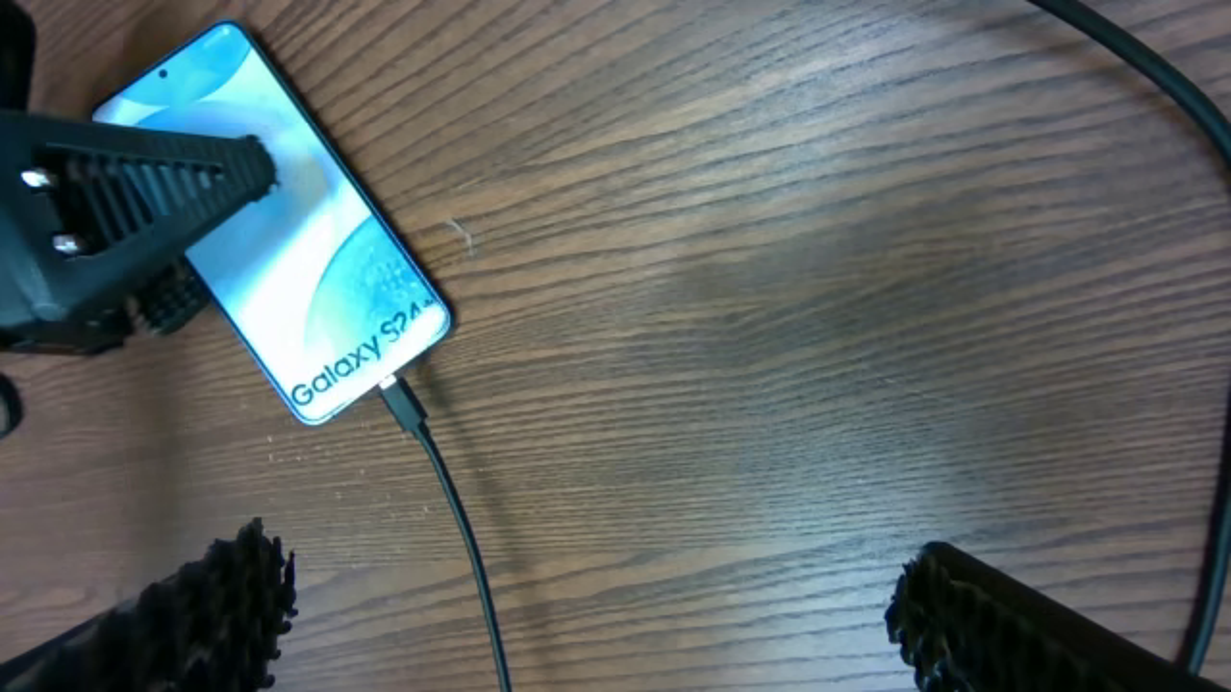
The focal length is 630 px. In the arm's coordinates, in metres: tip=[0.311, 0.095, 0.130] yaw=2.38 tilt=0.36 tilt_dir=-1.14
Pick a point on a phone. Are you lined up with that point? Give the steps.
Phone: pixel (327, 296)
Going straight down, the gripper lands at: (743, 334)
Gap right in the picture ≈ -0.174 m
Gap up in the picture ≈ 0.001 m
Picture right, in the arm's axes = (cos(yaw), sin(yaw)) = (cos(2.38), sin(2.38)) = (-0.724, 0.690)
Picture up, in the arm's axes = (-sin(yaw), cos(yaw)) = (-0.690, -0.724)
Move = gap right × picture right + gap up × picture up = -0.174 × (-0.724, 0.690) + 0.001 × (-0.690, -0.724) = (0.125, -0.121) m
New position = tip + move = (0.311, 0.095) + (0.125, -0.121) = (0.436, -0.026) m
Distance to move = √(0.125² + (-0.121)²) = 0.174 m
Lined up (within 0.02 m)? 0.174 ≥ 0.02, so no
